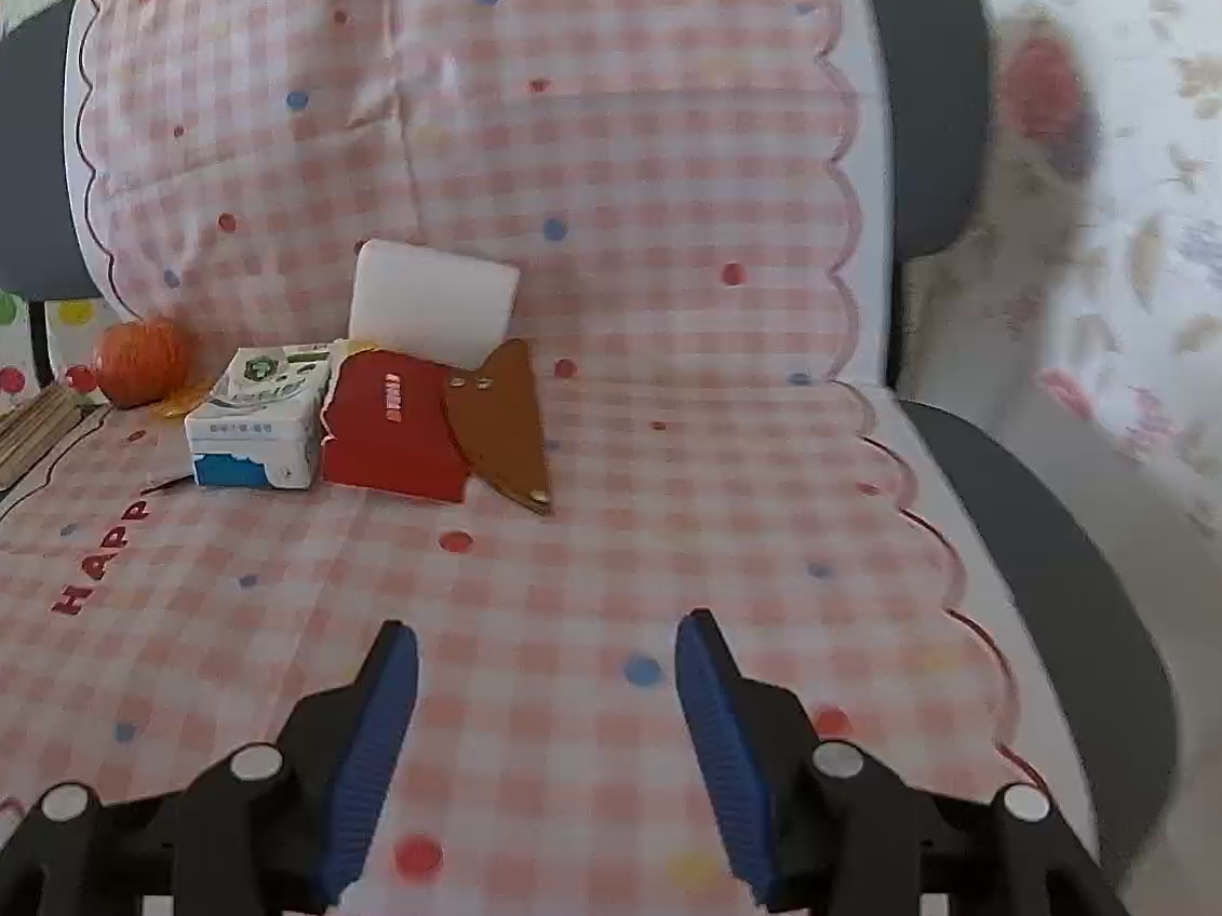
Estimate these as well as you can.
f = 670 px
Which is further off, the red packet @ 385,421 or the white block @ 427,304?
The white block
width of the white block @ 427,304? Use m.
Approx. 0.070 metres
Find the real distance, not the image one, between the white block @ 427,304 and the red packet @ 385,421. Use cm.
Approx. 10.0 centimetres
